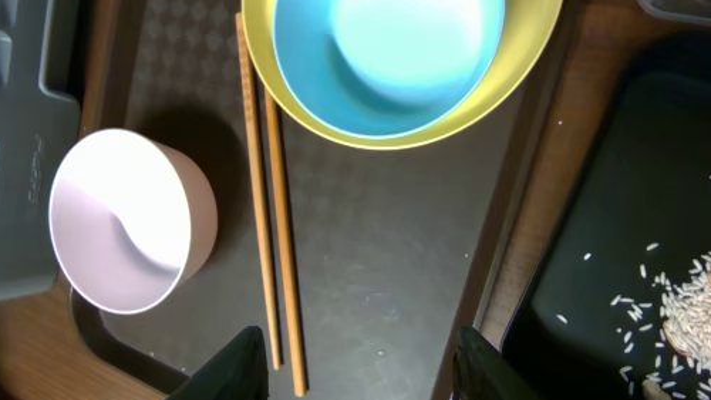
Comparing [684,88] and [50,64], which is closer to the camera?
[684,88]

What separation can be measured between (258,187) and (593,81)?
209 mm

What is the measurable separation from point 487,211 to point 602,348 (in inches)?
3.75

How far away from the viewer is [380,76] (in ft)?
0.905

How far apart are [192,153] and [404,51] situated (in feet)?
0.541

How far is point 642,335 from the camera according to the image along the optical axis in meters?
0.243

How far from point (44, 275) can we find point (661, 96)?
1.473 feet

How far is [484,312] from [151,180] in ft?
0.804

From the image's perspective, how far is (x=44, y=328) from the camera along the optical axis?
0.393 meters

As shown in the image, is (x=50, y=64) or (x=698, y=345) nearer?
(x=698, y=345)

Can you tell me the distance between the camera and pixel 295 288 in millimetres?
308

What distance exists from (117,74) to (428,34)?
23.5cm

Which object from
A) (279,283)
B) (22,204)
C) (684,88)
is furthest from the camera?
(22,204)

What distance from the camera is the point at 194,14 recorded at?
1.050 ft

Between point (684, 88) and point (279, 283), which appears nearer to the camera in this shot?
point (684, 88)

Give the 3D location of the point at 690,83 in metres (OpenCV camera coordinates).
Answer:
(0.167, -0.058, 0.228)

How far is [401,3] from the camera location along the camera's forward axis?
0.879ft

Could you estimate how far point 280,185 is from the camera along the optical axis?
0.993ft

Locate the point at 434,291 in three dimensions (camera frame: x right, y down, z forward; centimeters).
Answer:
(4.8, 5.5, 27.9)

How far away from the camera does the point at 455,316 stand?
0.275 m

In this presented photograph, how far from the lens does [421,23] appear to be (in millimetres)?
265

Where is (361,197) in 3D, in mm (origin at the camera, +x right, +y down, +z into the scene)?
(4, -2, 290)

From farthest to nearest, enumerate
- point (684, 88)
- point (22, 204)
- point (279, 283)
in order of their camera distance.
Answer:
point (22, 204) > point (279, 283) > point (684, 88)
